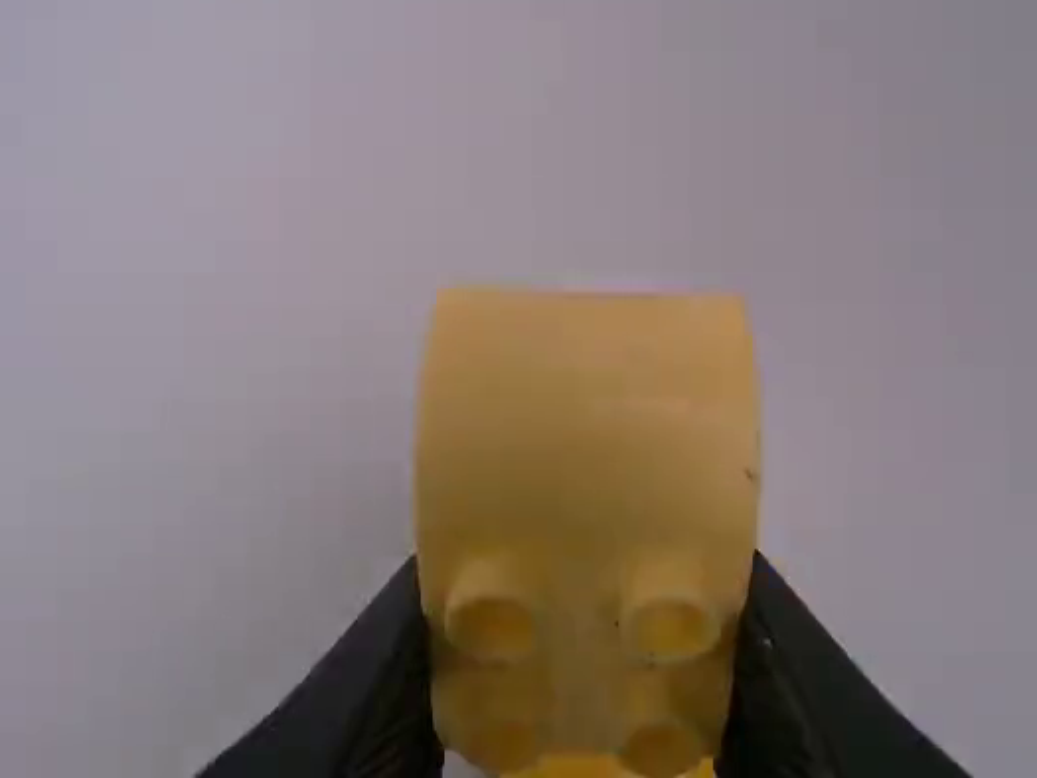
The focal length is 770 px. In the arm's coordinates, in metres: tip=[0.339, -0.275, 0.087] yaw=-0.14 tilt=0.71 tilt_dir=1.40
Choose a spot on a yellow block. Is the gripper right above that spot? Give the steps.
Yellow block: at (589, 433)
Spot straight below the gripper: (583, 591)
Gap right in the image: about 0.000 m
Gap up in the image: about 0.017 m
Image right, in the arm's axes = (cos(yaw), sin(yaw)) = (cos(-0.14), sin(-0.14)) = (0.990, -0.140)
Image up, in the arm's axes = (-sin(yaw), cos(yaw)) = (0.140, 0.990)
Move = gap right * image right + gap up * image up = 0.000 * (0.990, -0.140) + 0.017 * (0.140, 0.990) = (0.002, 0.017) m
Goal = tip + move = (0.339, -0.275) + (0.002, 0.017) = (0.341, -0.258) m
Distance to move = sqrt(0.002^2 + 0.017^2) = 0.017 m
Lined up (within 0.02 m)? 0.017 < 0.02, so yes
